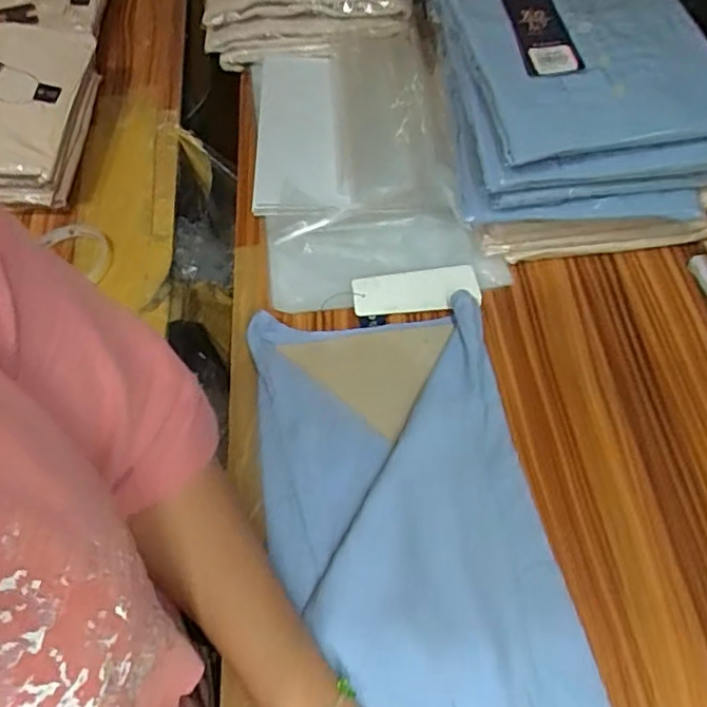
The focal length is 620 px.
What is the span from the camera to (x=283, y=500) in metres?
0.48

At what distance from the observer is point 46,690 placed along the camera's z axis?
18.9 cm

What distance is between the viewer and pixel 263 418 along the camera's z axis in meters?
0.52

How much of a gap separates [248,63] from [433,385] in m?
0.52

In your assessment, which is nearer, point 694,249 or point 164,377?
point 164,377

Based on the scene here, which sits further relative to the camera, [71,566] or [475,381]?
[475,381]

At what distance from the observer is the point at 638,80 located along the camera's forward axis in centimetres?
50.7

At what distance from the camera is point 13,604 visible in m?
0.18

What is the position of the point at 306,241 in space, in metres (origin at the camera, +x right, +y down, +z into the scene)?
(-0.048, -0.115, 0.639)

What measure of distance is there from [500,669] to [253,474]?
23.1cm

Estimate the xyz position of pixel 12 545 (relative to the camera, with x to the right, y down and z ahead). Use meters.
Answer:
(-0.105, 0.059, 0.188)

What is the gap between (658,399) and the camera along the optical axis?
1.813 ft

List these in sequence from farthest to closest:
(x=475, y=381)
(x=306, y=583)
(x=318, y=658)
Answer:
(x=475, y=381) > (x=306, y=583) > (x=318, y=658)

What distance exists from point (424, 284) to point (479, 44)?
211 mm

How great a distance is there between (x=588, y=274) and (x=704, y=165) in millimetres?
135

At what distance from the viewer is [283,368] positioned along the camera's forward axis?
0.54 metres

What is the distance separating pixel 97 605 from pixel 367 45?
71.9 centimetres

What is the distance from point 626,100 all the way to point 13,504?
0.51m

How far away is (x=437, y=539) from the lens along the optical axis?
44.4 cm

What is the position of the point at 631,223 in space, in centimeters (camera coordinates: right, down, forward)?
(25.8, -12.0, 57.4)

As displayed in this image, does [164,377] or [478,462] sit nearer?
[164,377]

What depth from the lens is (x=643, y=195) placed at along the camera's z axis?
21.67 inches

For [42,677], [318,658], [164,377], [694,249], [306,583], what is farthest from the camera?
[694,249]
